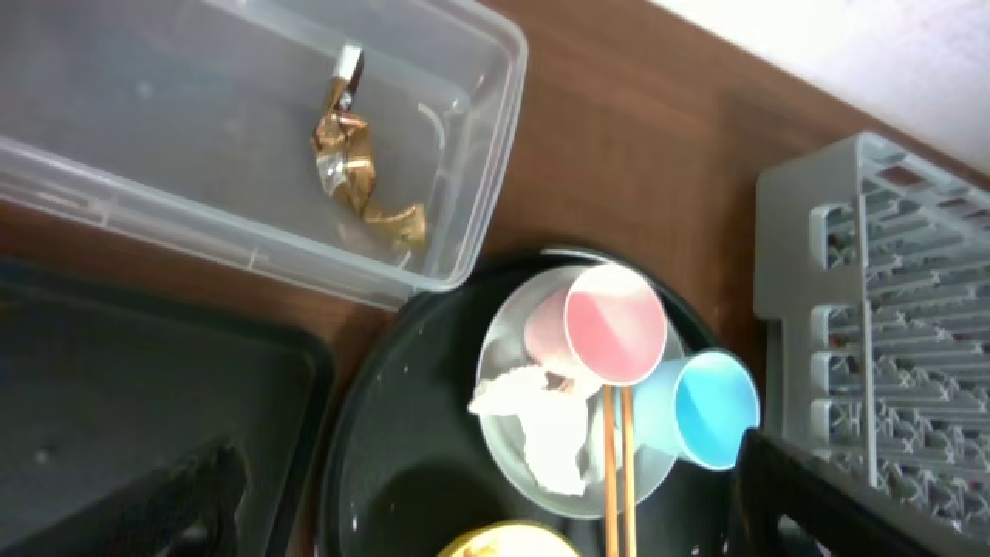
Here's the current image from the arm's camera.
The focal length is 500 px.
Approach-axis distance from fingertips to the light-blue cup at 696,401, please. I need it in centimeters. 22.3 centimeters.
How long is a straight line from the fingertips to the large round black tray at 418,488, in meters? 0.274 meters.
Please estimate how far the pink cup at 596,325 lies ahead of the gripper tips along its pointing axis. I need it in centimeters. 21.3 centimeters.
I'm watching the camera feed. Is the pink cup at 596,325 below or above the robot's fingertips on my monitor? Above.
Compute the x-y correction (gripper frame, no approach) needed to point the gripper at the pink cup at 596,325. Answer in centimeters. Right 6.6 centimeters and down 10.0 centimeters.
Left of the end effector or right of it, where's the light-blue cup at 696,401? Right.
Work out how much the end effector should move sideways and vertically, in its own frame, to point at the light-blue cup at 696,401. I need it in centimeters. Right 14.9 centimeters and down 17.2 centimeters.
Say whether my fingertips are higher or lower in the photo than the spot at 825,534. Higher.
